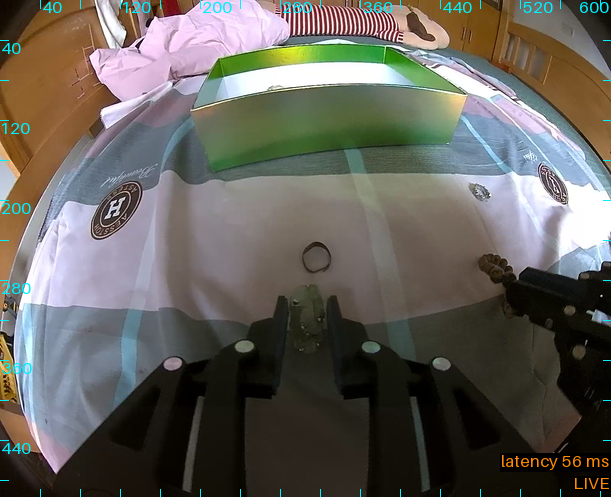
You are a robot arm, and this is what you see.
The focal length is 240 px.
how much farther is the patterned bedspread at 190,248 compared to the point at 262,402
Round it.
~2 inches
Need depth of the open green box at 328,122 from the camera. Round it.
~8 inches
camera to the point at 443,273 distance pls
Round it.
~6 inches
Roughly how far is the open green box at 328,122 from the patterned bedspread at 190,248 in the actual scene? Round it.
~6 inches
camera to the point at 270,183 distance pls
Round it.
~8 inches
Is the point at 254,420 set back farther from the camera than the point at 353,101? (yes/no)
No
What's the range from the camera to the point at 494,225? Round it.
~7 inches
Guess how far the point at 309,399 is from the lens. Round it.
~4 inches
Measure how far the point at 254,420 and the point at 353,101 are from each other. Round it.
~10 inches
